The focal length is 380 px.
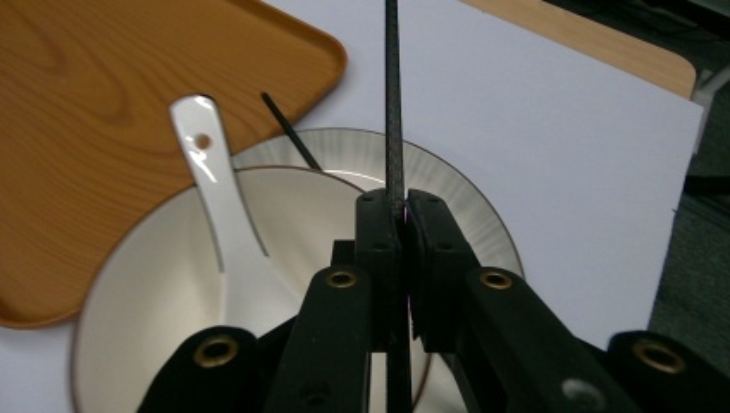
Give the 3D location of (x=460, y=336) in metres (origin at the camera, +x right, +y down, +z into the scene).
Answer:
(0.019, 0.026, 0.074)

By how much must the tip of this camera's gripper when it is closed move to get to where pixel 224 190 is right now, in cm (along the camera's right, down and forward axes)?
(-6.2, -1.3, 3.1)

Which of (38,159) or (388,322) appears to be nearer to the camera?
(388,322)

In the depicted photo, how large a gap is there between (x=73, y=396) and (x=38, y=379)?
0.092m

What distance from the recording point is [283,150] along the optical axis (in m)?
0.216

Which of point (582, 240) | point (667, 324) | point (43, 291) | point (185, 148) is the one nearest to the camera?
point (185, 148)

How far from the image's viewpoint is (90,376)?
0.115 metres

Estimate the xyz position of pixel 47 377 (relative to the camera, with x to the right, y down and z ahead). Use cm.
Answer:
(-14.7, 8.0, 17.3)

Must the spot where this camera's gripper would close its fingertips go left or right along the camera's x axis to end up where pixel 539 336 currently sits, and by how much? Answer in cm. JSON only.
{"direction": "right", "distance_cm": 1.7}

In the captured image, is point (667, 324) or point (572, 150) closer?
point (572, 150)

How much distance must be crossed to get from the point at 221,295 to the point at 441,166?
5.21 inches

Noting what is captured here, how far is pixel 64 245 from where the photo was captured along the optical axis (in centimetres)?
20.3

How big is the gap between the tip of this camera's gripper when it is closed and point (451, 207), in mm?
104

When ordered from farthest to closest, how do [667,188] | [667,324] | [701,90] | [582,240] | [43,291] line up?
1. [701,90]
2. [667,324]
3. [667,188]
4. [582,240]
5. [43,291]

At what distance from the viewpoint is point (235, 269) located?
0.483ft

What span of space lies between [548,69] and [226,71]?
256mm

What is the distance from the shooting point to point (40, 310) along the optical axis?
0.607 feet

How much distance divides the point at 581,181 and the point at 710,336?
885mm

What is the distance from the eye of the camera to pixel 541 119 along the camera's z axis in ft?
0.908

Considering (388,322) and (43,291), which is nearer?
(388,322)

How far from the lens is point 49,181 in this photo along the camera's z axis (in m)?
0.222

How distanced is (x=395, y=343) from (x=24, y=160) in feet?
0.875

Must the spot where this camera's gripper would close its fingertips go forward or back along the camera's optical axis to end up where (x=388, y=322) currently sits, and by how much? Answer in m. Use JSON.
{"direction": "back", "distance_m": 0.036}

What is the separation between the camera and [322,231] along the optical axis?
17.2 cm

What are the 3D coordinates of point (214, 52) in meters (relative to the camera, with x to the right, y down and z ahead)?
(-0.116, -0.119, 0.287)

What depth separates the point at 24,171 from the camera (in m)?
0.224

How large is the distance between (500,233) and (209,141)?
14.2 centimetres
